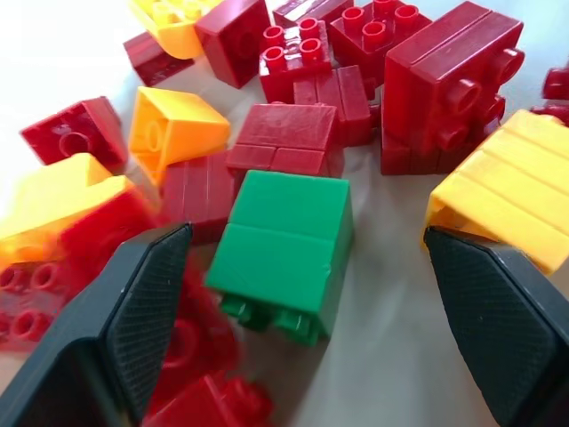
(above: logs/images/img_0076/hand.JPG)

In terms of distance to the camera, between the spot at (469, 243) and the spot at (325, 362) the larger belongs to the spot at (325, 362).
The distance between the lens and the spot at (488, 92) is 10.9 cm.
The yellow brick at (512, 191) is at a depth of 9.1 cm.
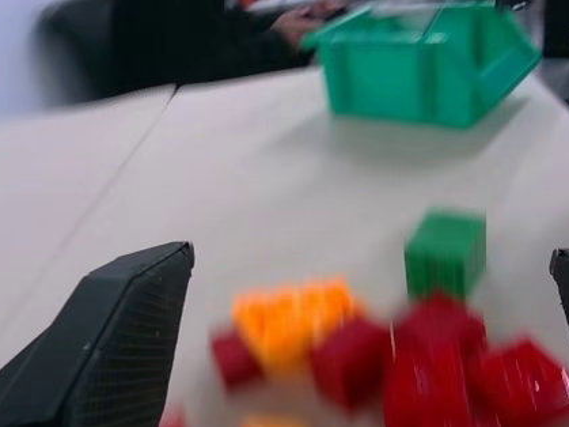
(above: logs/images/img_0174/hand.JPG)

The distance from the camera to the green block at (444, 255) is 23.7 cm.
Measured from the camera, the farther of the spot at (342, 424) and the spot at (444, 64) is the spot at (444, 64).
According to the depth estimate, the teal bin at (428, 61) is 41.5 cm from the camera.
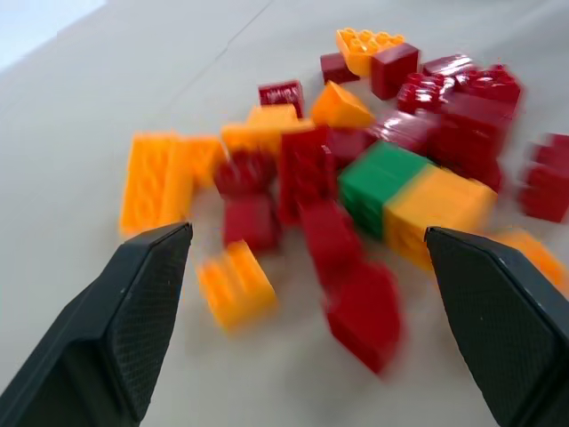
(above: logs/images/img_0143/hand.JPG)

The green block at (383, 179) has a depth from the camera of 16.9 cm.
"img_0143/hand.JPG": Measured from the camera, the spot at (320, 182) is 18.8 cm away.
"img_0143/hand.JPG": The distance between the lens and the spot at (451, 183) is 15.7 cm.
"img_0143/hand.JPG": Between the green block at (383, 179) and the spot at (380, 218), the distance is 1.9 cm.
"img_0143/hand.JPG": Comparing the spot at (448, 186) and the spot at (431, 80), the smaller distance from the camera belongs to the spot at (448, 186).
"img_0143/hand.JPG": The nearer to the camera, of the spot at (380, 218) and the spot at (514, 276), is the spot at (514, 276).
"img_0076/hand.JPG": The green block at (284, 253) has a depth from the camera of 9.2 cm.
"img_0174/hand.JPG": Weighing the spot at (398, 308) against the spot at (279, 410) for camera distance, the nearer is the spot at (279, 410).
